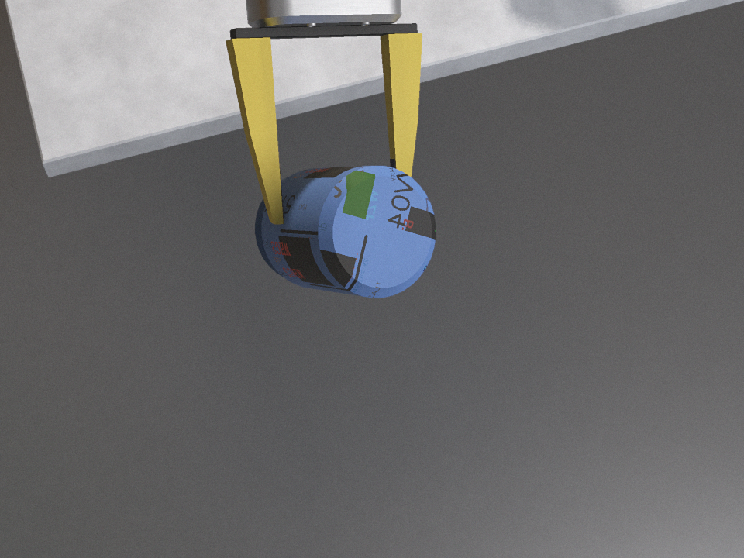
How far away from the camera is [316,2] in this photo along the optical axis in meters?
0.73

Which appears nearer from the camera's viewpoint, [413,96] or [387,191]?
[387,191]

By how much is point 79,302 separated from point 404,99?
1.41 meters

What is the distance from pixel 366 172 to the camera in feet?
2.36

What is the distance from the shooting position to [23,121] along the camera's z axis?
87.78 inches

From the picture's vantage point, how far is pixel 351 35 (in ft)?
2.50

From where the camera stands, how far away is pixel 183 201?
7.124 feet

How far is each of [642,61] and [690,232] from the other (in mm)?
339

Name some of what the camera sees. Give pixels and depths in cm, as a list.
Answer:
- jar (349, 231): 71.4 cm

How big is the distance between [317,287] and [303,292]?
1340 mm

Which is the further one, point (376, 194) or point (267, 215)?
point (267, 215)

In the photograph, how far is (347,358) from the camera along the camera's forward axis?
81.18 inches

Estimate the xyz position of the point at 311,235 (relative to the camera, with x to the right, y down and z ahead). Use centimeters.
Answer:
(-3.3, -2.4, 72.0)

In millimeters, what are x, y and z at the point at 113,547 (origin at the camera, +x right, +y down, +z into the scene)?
(-383, 398, 1935)

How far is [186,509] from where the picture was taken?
1.96 m

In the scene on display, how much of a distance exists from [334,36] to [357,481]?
1.30 meters

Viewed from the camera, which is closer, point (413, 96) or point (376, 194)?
point (376, 194)

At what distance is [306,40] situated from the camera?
1.24 meters
